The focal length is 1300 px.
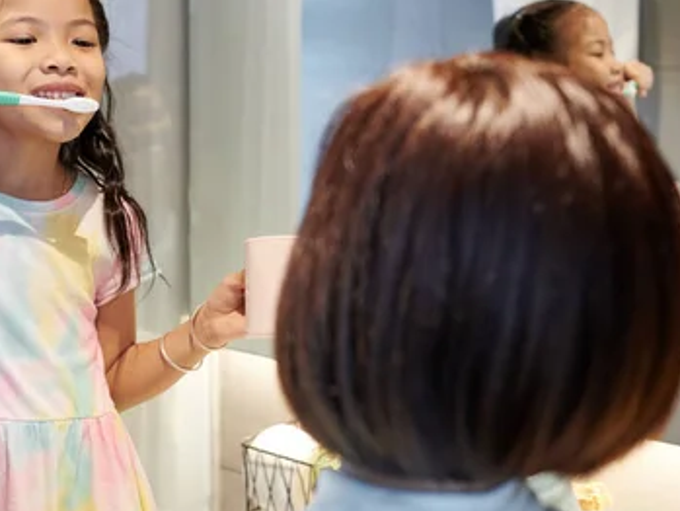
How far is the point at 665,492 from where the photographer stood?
47.3 inches

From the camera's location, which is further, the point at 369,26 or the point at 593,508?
the point at 369,26

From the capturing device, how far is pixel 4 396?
3.35 feet

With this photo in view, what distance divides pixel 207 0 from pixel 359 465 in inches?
44.7

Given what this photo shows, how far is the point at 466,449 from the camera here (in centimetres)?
51

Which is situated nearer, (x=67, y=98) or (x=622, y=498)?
(x=67, y=98)

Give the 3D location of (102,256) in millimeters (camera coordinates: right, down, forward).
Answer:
(-202, 1, 1102)

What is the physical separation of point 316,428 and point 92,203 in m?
0.62

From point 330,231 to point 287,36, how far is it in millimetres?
1033

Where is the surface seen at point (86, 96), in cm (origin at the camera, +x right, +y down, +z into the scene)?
(-21, -13, 107)

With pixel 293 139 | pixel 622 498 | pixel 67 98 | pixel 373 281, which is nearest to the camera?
pixel 373 281

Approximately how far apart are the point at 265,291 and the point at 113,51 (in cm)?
58

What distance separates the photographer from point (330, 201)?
1.68 feet

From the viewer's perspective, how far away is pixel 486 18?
1.28m

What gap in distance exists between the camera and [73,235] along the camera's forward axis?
108cm

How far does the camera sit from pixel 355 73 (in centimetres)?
145

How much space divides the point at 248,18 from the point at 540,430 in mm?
1112

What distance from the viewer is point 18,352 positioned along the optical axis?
1033mm

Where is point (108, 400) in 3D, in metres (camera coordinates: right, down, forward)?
(-0.20, 0.12, 1.09)

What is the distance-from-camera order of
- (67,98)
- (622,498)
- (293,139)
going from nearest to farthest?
(67,98)
(622,498)
(293,139)

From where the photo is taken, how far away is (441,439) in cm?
51

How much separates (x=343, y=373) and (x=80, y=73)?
0.62m

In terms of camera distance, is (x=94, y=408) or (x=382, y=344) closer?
(x=382, y=344)
